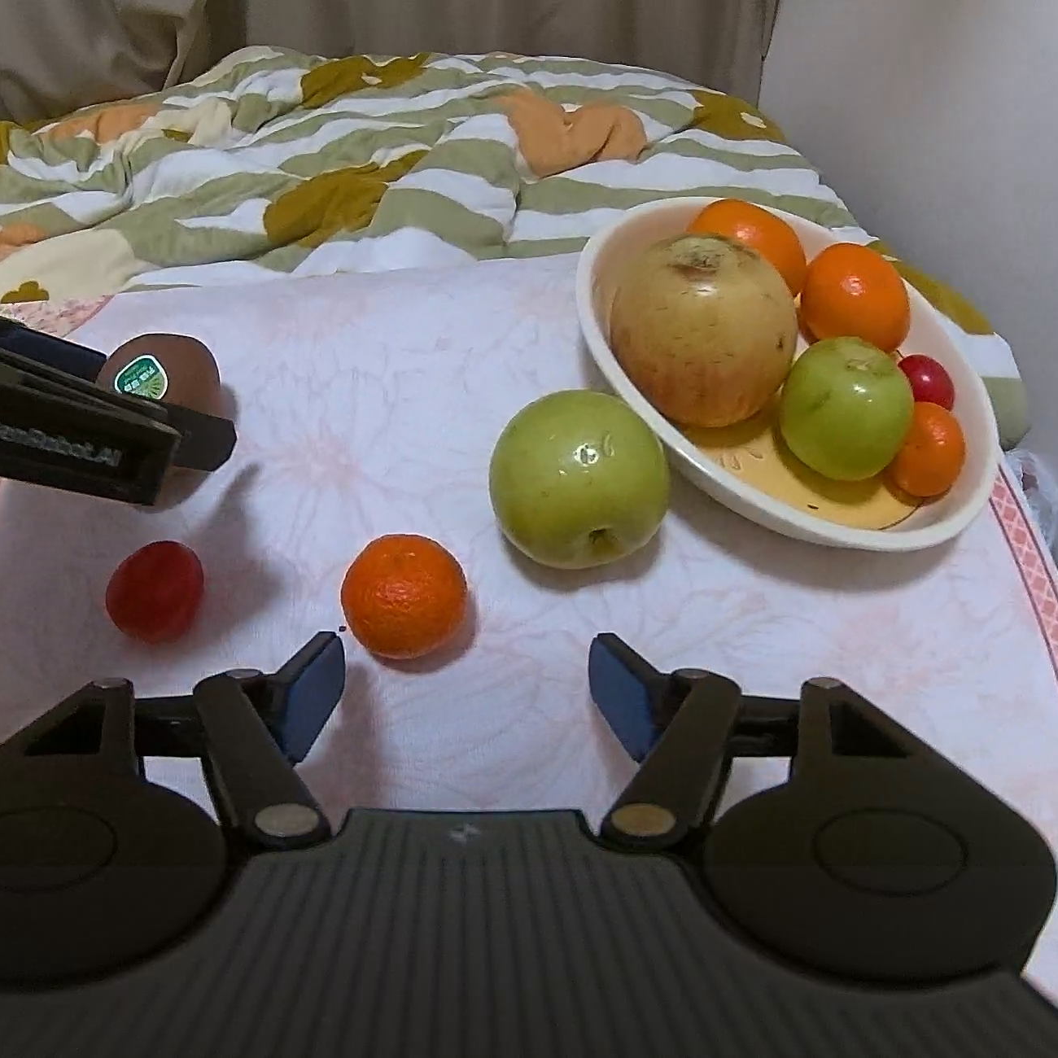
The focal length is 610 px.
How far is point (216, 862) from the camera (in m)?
0.047
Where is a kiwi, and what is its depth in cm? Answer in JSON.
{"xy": [160, 373], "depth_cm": 19.2}
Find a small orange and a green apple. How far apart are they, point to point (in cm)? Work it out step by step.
Small orange: at (404, 596), depth ≈ 16.1 cm
Green apple: at (578, 478), depth ≈ 16.4 cm
Gap in the image plane ≈ 5.7 cm
Depth gap = 16.4 - 16.1 = 0.3 cm
Distance = √(gap in the image plane² + depth gap²) = √(5.7² + 0.3²) = 5.7 cm
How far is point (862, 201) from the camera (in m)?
0.783
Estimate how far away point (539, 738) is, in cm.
16.6
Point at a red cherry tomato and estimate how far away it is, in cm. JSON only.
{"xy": [155, 580], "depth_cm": 16.9}
